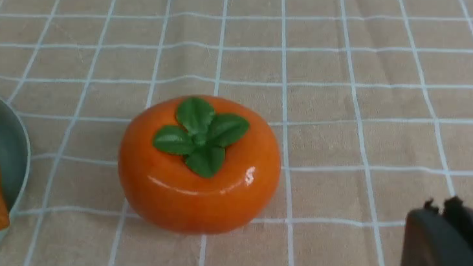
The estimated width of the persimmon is 86 mm.
